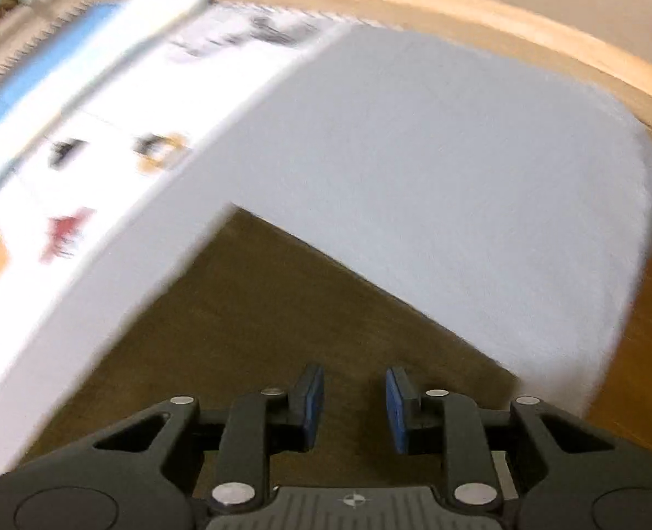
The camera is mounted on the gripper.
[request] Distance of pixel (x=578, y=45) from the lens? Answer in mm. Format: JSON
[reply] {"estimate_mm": 315}
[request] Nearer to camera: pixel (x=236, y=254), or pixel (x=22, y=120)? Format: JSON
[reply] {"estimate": "pixel (x=236, y=254)"}
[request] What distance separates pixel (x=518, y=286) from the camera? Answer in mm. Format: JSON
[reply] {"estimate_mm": 232}
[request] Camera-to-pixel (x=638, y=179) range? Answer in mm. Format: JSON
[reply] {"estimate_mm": 253}
